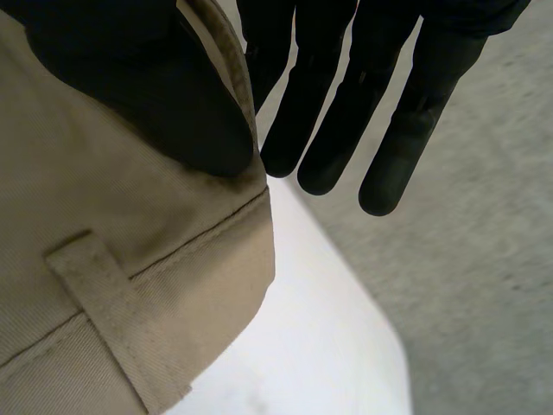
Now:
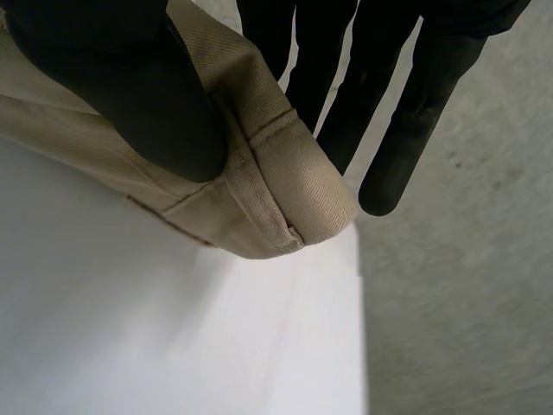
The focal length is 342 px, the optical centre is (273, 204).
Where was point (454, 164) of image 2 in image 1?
[512, 286]
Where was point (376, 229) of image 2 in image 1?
[425, 349]
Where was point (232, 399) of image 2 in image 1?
out of view
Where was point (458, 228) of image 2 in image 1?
[521, 355]
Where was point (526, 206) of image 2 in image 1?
out of view
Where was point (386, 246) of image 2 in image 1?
[438, 368]
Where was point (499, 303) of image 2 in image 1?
out of view
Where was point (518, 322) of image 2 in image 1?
out of view
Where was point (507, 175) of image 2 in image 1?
out of view
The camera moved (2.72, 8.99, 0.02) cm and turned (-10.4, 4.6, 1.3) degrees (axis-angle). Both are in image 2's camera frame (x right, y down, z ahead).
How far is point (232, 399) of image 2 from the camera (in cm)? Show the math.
Same point in image 1: out of view, so can't triangulate
Estimated depth ≈ 20.2 cm
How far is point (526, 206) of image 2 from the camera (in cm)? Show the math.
Same point in image 1: out of view, so can't triangulate
Estimated depth ≈ 59.0 cm
